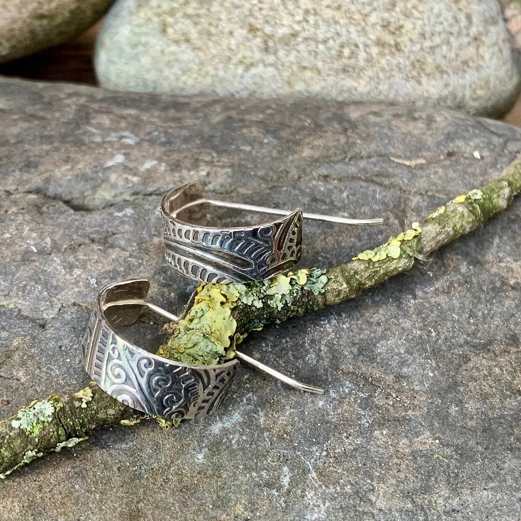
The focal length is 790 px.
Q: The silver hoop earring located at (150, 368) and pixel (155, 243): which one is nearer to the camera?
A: The silver hoop earring located at (150, 368)
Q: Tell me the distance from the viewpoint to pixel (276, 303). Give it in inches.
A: Approximately 4.2 in
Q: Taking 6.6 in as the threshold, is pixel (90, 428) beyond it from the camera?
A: No
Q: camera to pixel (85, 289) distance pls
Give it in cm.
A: Approximately 11.1 cm
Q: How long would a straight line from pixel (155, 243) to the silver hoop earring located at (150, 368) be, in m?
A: Approximately 0.027 m
